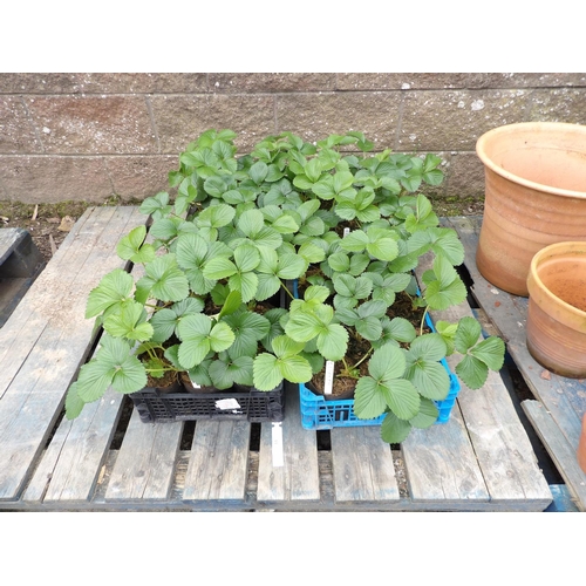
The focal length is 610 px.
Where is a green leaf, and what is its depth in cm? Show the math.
Position in the image: (110, 370)
Edge pixels: (76, 389), (136, 358)
Apparent span = sqrt((136 - 76)**2 + (389 - 358)**2) = 68 px
Physical span ~ 10.6 cm
Depth = focal length * physical span / apparent span = 610 * 10.6 / 68 = 95.1 cm
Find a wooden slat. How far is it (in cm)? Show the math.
Position in the image: (497, 431)
Edge pixels: (424, 258), (527, 506)
Apparent span = sqrt((527 - 424)**2 + (506 - 258)**2) = 269 px
Physical span ~ 48.3 cm
Depth = focal length * physical span / apparent span = 610 * 48.3 / 269 = 109.5 cm
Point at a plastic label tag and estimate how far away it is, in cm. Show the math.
Position in the image: (277, 445)
Edge pixels: (276, 423), (278, 467)
Apparent span = sqrt((278 - 276)**2 + (467 - 423)**2) = 44 px
Physical span ~ 7.8 cm
Depth = focal length * physical span / apparent span = 610 * 7.8 / 44 = 108.1 cm
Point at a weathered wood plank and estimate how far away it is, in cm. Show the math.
Position in the image: (292, 458)
Edge pixels: (287, 499), (292, 385)
Apparent span = sqrt((292 - 287)**2 + (499 - 385)**2) = 114 px
Physical span ~ 20.2 cm
Depth = focal length * physical span / apparent span = 610 * 20.2 / 114 = 108.1 cm
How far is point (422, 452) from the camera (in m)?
1.082
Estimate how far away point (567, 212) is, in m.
1.224
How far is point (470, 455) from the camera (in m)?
1.078
